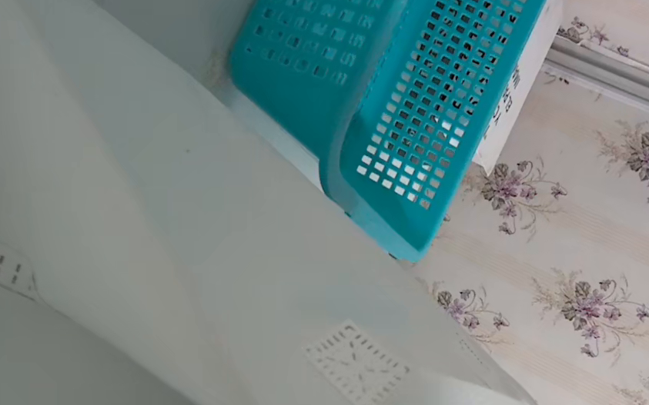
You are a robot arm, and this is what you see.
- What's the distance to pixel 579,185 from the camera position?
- 74.9 cm
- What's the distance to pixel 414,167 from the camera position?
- 50.4 cm
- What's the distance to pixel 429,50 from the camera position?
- 52.3 cm
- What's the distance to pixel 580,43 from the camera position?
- 76.2 cm
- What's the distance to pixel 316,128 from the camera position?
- 28.5 cm
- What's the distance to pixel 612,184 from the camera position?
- 73.1 cm
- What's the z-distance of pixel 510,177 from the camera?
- 79.3 cm
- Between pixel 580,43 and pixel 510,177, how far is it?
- 21.1 cm
